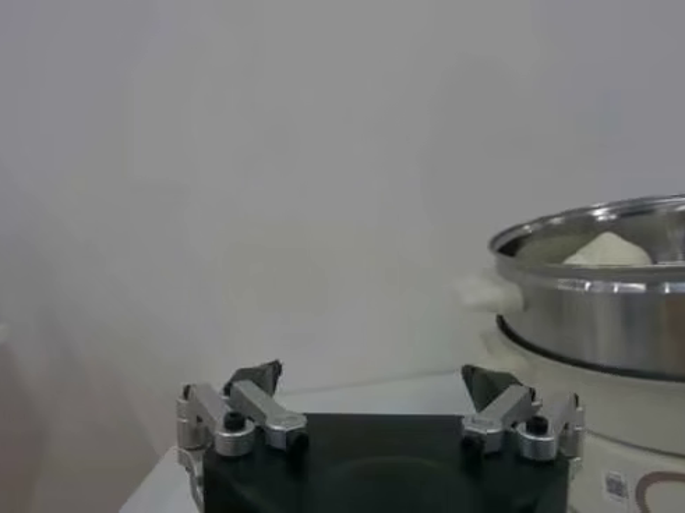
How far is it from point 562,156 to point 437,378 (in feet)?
1.137

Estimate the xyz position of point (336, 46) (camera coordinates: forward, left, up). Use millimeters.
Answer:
(600, 7, 274)

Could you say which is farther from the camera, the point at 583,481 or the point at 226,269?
the point at 226,269

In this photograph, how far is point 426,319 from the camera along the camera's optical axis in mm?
659

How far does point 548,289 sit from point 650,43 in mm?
437

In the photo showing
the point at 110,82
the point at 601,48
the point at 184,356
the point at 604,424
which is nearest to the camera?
the point at 604,424

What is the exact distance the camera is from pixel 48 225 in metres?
0.707

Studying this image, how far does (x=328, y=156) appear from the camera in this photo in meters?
0.631

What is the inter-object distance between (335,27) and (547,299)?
0.455 meters

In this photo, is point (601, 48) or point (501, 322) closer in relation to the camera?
point (501, 322)

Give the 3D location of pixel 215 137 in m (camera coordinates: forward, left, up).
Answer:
(0.645, 0.177, 0.166)

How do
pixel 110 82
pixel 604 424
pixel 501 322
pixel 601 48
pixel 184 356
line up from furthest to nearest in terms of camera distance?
pixel 184 356, pixel 110 82, pixel 601 48, pixel 501 322, pixel 604 424

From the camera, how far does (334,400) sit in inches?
25.82

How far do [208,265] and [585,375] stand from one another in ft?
1.744

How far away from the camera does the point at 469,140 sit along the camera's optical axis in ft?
1.979

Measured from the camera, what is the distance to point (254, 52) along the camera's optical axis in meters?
0.614

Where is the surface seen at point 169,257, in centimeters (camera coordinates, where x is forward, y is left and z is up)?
(69.3, 25.8, -0.1)

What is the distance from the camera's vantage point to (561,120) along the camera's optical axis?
583 millimetres

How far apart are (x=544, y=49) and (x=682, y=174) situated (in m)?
0.242

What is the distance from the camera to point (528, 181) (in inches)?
23.78

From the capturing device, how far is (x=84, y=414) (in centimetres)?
77.7

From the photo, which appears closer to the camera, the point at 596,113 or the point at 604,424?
the point at 604,424

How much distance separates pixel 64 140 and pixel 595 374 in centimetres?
72.8
